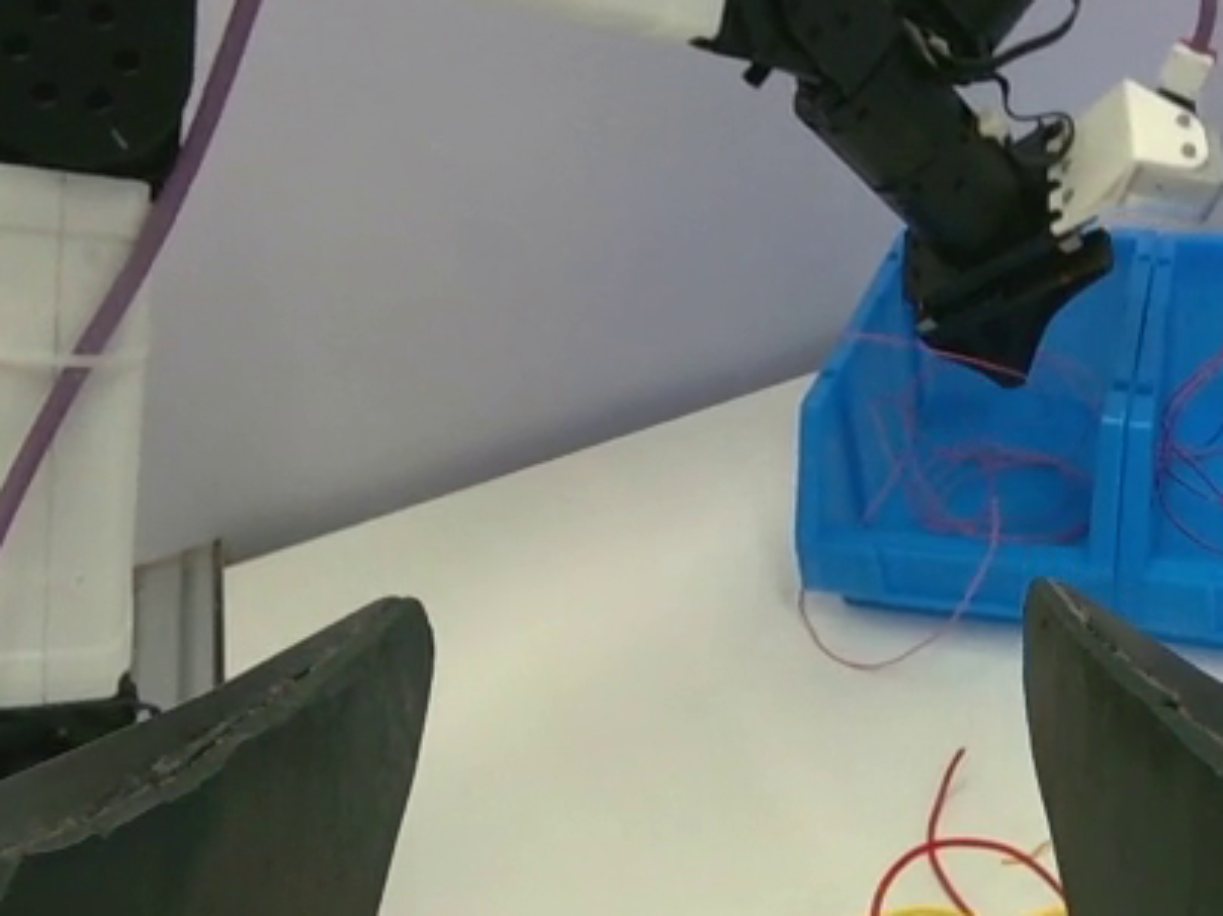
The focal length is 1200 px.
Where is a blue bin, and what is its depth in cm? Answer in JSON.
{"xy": [911, 498], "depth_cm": 67.8}
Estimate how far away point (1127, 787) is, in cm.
10.6
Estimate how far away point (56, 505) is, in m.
0.41
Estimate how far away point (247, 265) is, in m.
0.68
